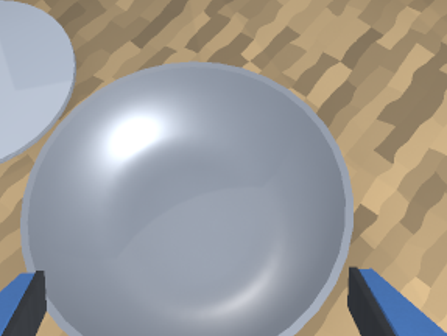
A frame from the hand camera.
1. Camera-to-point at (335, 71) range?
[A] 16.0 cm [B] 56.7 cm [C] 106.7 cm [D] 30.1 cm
D
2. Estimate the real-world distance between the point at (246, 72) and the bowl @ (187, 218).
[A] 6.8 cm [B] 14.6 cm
A
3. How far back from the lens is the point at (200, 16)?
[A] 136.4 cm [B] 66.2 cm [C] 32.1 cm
C
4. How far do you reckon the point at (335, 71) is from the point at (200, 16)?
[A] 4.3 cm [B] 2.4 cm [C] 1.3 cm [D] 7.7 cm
D
